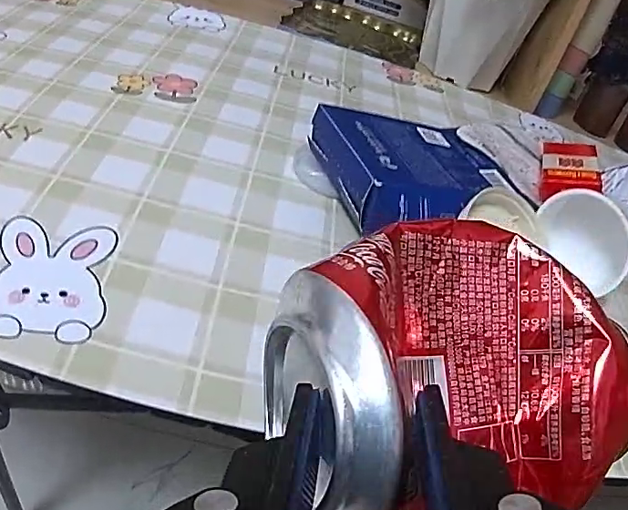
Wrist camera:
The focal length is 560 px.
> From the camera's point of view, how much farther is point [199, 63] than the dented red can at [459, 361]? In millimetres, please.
roughly 413 millimetres
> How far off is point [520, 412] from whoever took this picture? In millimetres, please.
roughly 127 millimetres
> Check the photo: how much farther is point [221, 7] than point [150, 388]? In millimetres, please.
roughly 503 millimetres
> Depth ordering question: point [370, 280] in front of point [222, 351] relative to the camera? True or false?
true
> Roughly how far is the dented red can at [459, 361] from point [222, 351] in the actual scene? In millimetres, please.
roughly 188 millimetres
